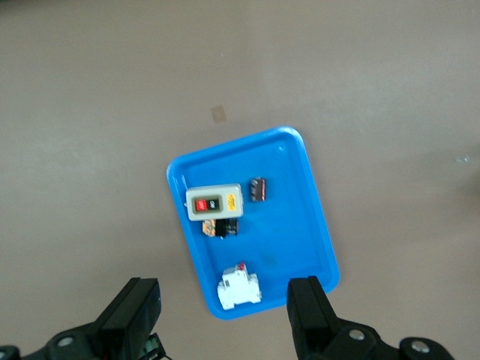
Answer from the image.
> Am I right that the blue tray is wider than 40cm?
Nope
